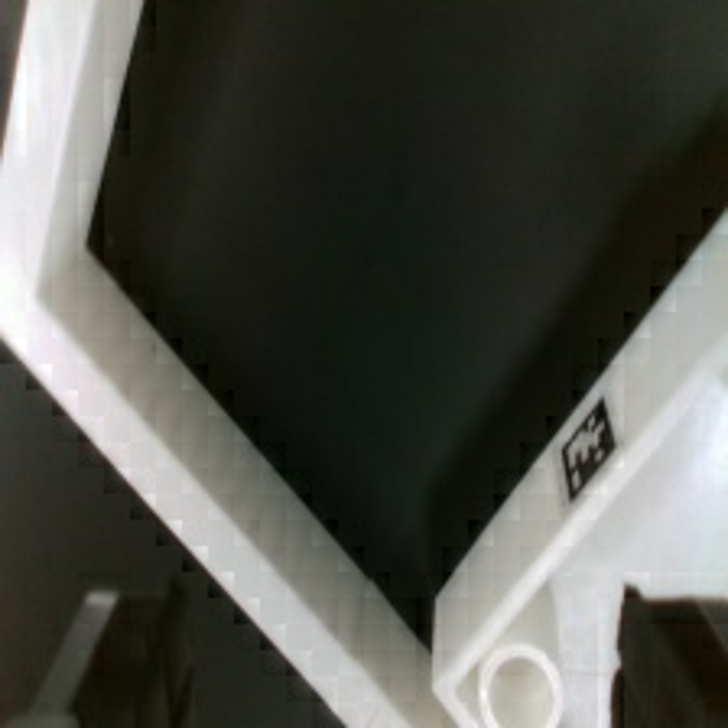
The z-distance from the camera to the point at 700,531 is 8 in.
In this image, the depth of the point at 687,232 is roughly 7 in.
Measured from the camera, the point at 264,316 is 9 in away.
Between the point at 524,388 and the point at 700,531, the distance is 3 in.
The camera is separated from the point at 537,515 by 8 in.
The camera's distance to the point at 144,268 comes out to 9 in.
